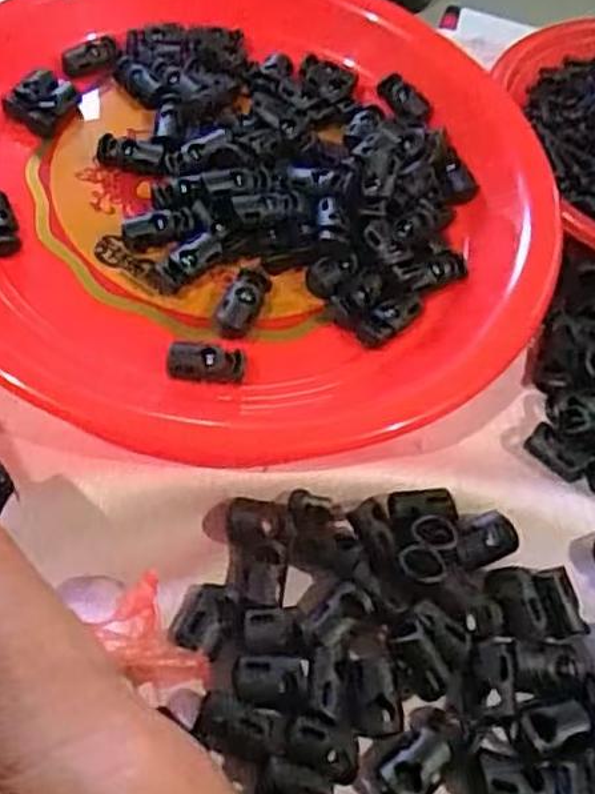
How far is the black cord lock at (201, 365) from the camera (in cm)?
29.3
